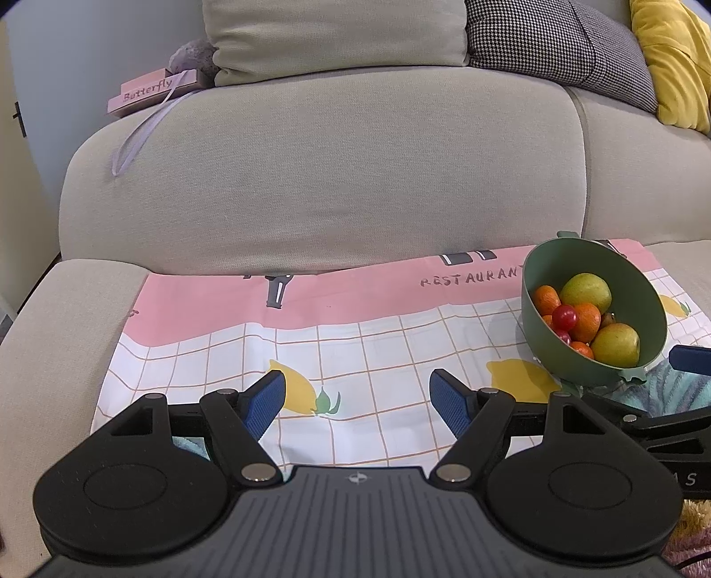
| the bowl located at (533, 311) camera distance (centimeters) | 30.0 |
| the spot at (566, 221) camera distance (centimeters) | 49.8 |
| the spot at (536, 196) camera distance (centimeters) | 47.4 |
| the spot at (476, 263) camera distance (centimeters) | 46.3 |
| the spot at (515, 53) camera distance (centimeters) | 41.0 |
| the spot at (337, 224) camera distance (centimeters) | 46.4 |
